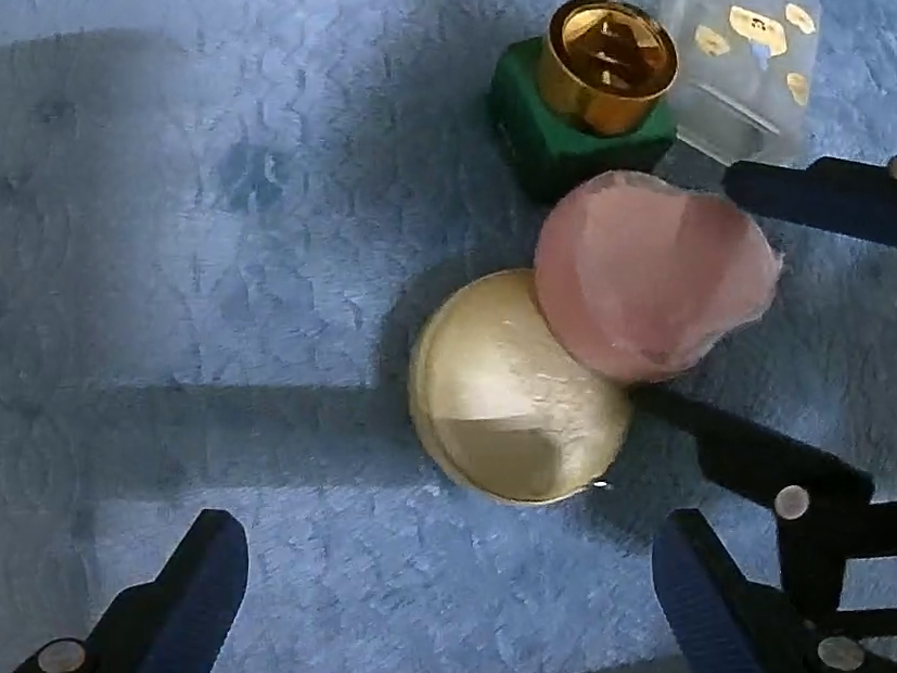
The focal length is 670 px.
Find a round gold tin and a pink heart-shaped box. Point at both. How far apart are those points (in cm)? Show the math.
Round gold tin: pixel (513, 414), depth ≈ 14.1 cm
Pink heart-shaped box: pixel (649, 289), depth ≈ 13.5 cm
Offset across the image ≈ 3.8 cm
Depth offset = 14.1 - 13.5 = 0.6 cm
Distance = √(offset across the image² + depth offset²) = √(3.8² + 0.6²) = 3.8 cm
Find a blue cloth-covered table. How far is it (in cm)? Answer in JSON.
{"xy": [9, 164], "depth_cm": 14.1}
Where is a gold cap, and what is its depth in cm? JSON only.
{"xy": [594, 88], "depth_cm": 12.6}
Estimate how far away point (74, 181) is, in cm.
14.4
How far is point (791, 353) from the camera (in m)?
0.17
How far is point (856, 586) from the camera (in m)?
0.17
